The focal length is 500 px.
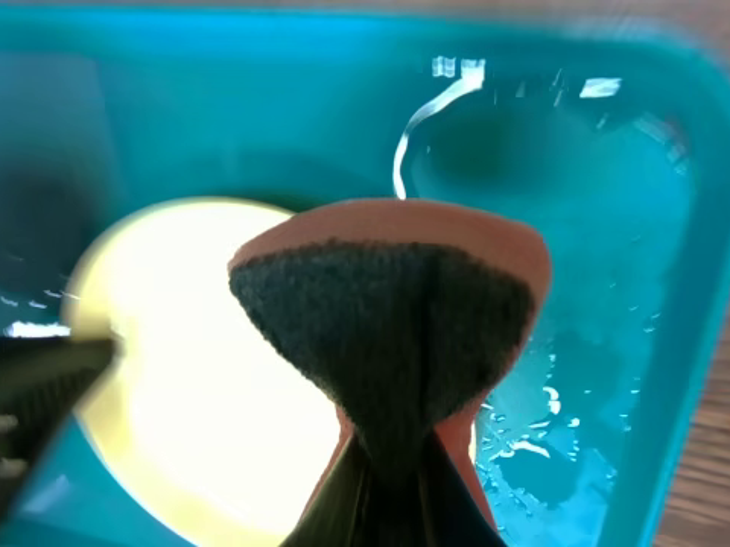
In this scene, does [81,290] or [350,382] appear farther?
[81,290]

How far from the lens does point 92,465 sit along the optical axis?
28.8cm

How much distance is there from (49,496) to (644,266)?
350mm

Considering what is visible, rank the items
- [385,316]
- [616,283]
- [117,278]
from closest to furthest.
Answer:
1. [385,316]
2. [616,283]
3. [117,278]

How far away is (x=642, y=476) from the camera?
188 mm

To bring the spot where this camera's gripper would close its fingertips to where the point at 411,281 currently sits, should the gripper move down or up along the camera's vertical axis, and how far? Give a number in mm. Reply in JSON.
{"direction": "up", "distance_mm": 33}

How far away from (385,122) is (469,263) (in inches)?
4.41

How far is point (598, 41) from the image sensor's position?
0.145 meters

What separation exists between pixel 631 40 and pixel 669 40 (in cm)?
1.0

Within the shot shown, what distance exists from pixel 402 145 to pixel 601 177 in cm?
7.0

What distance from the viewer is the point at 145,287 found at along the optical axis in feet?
0.751

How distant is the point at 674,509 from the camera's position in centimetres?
20.1

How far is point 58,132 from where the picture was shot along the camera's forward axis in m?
0.217

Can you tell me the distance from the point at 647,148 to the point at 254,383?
0.189 m

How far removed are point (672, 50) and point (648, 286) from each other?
0.078 metres

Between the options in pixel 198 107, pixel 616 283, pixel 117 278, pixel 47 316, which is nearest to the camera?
pixel 616 283

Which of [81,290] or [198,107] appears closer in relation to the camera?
[198,107]

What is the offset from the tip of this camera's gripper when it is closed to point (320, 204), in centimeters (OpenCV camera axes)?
(-2.2, -6.2, 10.0)

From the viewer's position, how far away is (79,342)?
0.223 m

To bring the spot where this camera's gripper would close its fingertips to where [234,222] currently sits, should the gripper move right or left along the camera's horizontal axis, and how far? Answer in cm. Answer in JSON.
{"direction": "left", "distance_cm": 5.7}

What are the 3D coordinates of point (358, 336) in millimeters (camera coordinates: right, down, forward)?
(-1, 10, 79)

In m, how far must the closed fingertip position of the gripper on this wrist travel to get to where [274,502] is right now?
0.195

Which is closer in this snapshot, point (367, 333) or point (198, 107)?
point (367, 333)

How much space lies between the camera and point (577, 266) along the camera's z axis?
17.6 centimetres

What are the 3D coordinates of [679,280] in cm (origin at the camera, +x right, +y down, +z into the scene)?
(11.0, 0.2, 16.6)

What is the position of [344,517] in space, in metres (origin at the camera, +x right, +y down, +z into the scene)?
(-0.002, 0.030, 0.061)

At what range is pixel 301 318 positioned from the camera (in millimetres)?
82
